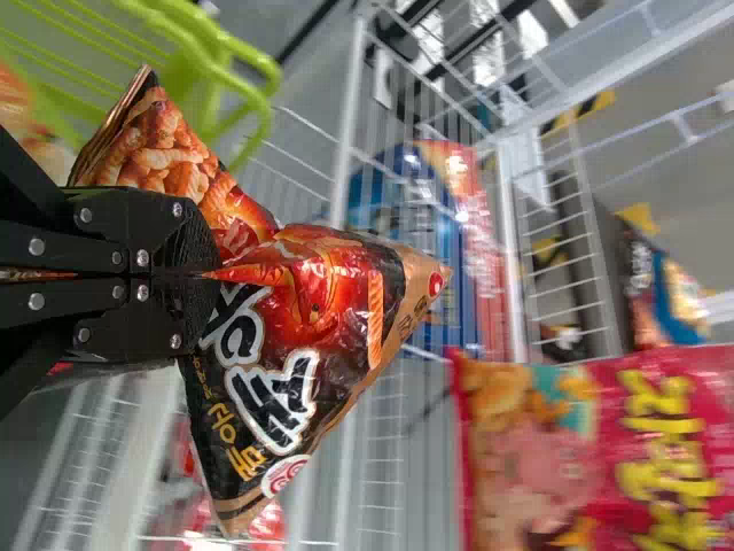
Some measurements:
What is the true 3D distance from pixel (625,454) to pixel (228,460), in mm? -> Just about 268mm.
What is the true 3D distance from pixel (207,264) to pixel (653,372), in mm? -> Just about 321mm.
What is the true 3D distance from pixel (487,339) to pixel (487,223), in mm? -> Just about 145mm.
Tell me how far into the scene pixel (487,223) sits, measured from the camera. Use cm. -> Its depth is about 54.5cm.
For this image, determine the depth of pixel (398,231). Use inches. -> It's 20.5in away.
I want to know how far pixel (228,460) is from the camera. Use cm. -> Depth: 17.5cm.
